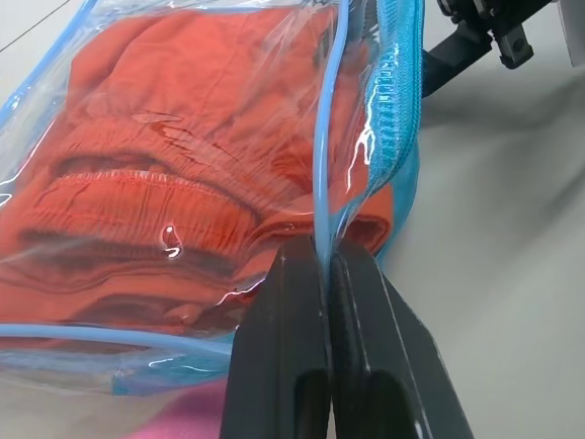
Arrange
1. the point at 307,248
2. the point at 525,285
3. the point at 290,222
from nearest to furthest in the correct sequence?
the point at 307,248, the point at 290,222, the point at 525,285

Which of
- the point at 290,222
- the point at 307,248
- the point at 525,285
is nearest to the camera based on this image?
the point at 307,248

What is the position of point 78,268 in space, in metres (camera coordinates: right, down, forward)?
(-0.074, 0.017, 0.137)

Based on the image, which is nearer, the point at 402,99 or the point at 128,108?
the point at 402,99

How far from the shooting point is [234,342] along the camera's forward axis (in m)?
0.063

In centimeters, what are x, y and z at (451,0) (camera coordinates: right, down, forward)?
(7.6, -10.5, 19.0)

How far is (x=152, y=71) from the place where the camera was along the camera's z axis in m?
0.191

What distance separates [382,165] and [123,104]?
0.453 feet

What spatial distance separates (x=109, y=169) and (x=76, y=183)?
1.3 centimetres

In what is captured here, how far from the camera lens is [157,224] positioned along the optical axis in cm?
13.6

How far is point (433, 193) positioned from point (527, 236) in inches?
1.74

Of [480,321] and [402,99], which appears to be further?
[480,321]

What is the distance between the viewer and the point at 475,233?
0.579ft

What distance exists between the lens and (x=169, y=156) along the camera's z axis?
0.157m

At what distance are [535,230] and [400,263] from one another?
64 mm

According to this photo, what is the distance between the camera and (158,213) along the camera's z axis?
0.137m

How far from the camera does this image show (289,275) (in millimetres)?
73

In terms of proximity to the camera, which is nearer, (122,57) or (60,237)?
(60,237)

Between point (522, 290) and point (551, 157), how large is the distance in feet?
0.256

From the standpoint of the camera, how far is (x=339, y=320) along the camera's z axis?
2.72 inches

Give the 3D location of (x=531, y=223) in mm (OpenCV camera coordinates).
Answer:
(107, 2, 177)

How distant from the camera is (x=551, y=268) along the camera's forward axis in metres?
0.165

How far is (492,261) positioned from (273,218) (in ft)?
0.337
